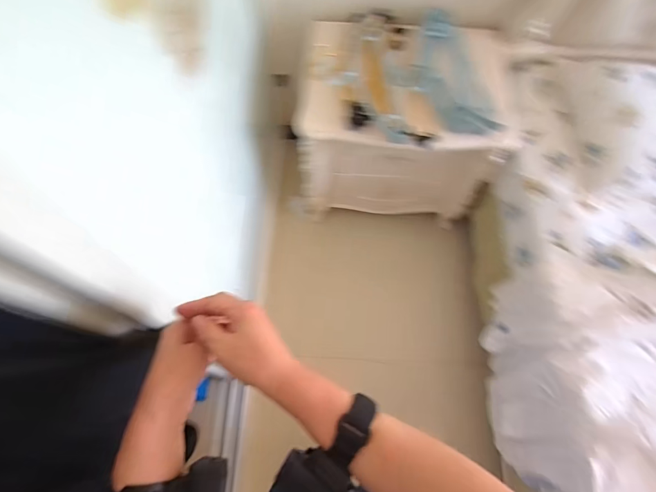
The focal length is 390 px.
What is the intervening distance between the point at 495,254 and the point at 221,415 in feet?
3.077

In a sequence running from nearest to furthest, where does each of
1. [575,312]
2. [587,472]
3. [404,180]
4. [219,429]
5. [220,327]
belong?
[220,327] < [587,472] < [575,312] < [219,429] < [404,180]

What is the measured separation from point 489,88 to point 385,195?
0.461 m

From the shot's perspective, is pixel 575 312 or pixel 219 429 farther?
pixel 219 429

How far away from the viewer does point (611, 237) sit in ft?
3.248

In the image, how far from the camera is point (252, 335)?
14.00 inches

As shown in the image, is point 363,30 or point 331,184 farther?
point 331,184

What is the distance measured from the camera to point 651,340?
2.800 feet

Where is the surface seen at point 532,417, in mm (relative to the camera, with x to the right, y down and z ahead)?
(477, 400, 912)

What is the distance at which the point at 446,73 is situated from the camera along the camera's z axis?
42.08 inches

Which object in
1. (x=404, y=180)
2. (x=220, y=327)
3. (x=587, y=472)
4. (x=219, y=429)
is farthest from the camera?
(x=404, y=180)

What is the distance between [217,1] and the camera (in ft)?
2.427

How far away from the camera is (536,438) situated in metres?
0.901

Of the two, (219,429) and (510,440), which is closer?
(510,440)

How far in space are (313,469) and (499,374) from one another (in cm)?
85.9

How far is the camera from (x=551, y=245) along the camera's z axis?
3.070ft

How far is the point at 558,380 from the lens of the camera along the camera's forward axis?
85.9 centimetres

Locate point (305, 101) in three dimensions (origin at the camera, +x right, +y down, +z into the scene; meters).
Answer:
(-0.058, -0.383, 1.032)

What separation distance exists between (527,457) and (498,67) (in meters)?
1.005

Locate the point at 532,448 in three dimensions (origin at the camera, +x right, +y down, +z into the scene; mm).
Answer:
(477, 472, 911)

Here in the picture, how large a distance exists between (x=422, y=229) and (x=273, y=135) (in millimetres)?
660

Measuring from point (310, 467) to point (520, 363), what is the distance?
0.812 m

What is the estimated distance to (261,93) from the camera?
1283 mm
